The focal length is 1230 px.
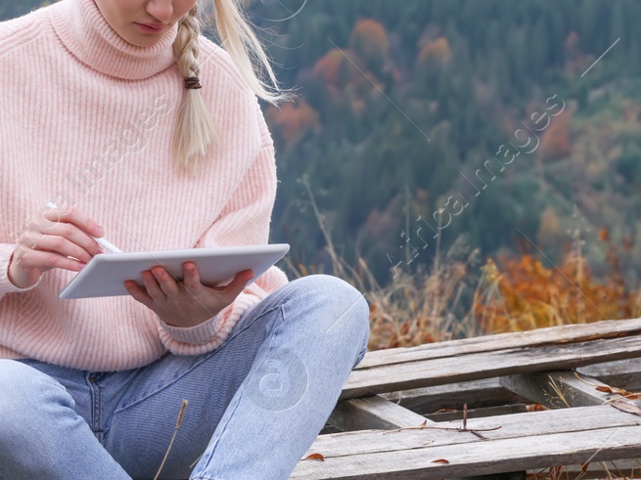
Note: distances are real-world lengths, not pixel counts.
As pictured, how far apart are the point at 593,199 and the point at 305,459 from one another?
29557 millimetres

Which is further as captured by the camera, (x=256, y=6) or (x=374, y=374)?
(x=256, y=6)

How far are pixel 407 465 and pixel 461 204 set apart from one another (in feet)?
17.7

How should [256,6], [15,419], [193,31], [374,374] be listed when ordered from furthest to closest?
[256,6], [374,374], [193,31], [15,419]

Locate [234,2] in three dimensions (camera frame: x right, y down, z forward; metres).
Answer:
(-0.20, -0.56, 2.90)

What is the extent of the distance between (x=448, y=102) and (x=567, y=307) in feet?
97.9

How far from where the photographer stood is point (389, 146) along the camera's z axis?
29680 millimetres

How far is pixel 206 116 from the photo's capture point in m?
2.90

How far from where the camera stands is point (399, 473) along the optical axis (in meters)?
2.79

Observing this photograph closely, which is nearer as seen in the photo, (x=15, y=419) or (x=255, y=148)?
(x=15, y=419)

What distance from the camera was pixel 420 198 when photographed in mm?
25146

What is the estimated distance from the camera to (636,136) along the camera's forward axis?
3279 cm

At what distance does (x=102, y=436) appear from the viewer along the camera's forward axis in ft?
9.12

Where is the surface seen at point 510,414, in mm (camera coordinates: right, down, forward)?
(494, 457, 3204)

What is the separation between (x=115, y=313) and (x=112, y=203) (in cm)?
25

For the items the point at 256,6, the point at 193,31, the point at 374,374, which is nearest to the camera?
the point at 193,31

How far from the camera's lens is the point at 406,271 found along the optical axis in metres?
5.87

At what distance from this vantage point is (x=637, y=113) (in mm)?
33826

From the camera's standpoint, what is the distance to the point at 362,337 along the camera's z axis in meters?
2.75

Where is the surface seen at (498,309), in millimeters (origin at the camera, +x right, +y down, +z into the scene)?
(994, 389, 6857)

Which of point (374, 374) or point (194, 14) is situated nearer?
point (194, 14)

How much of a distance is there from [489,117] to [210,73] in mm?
32327

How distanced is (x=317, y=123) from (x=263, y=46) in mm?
28860
